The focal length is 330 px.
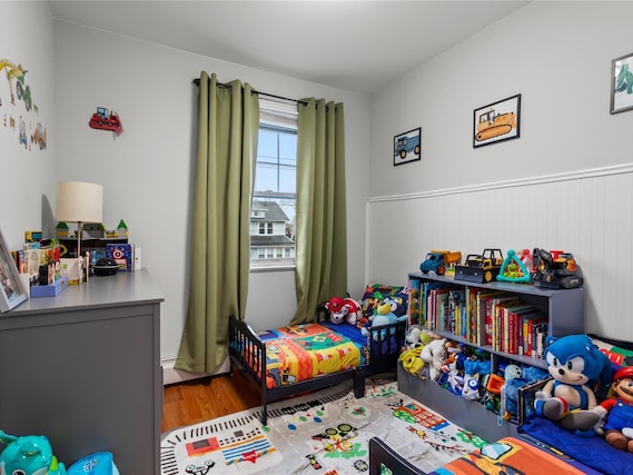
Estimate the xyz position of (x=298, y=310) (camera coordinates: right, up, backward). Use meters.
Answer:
(-0.17, -0.68, -3.09)

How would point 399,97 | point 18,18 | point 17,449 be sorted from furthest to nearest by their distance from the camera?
point 399,97 → point 18,18 → point 17,449

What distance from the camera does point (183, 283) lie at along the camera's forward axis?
8.78 ft

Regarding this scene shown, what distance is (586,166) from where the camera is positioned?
1843 millimetres

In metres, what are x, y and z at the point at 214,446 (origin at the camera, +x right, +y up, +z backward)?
(-0.57, -1.17, -1.86)

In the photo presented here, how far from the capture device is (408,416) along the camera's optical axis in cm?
212

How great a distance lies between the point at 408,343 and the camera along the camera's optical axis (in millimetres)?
2464

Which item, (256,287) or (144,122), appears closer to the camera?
(144,122)

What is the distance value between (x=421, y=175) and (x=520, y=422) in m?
1.96

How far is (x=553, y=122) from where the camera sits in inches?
78.1

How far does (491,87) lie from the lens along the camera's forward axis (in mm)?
2323

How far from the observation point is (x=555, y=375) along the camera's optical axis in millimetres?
1467

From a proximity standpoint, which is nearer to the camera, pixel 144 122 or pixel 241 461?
pixel 241 461

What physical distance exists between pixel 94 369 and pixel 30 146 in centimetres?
125

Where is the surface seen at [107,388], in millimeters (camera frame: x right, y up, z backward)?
(-720, -520, -1144)

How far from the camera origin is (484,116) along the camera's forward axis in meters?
2.36

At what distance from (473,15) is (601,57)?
2.68 ft

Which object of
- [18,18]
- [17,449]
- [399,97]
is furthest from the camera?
[399,97]

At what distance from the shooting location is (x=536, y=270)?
186 cm

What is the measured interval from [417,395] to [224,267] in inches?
68.8

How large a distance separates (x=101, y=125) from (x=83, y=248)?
35.3 inches

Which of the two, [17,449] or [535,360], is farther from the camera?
[535,360]

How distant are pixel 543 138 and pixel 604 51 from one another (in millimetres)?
488
